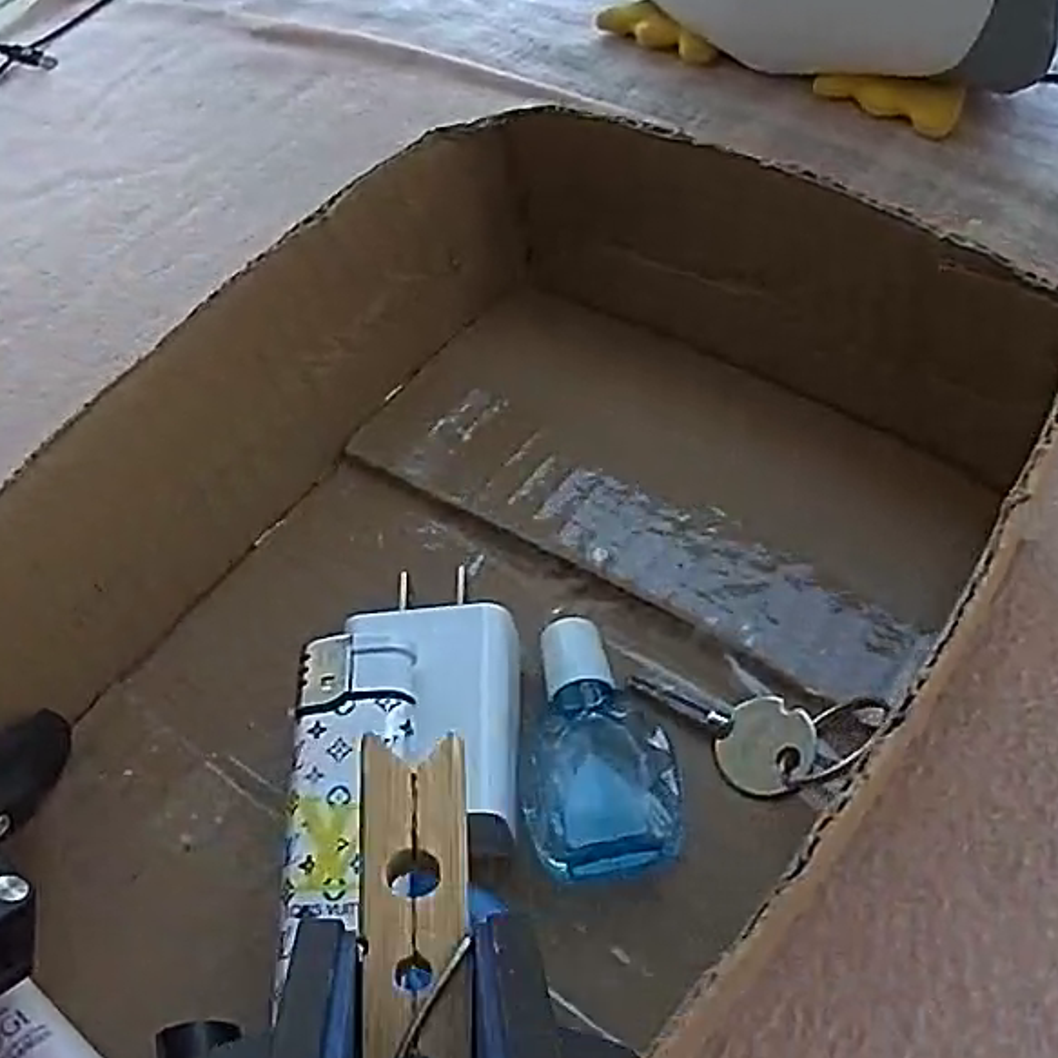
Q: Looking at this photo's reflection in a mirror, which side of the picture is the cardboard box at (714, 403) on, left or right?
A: Left.
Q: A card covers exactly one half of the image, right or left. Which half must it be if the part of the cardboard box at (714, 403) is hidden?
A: Right.
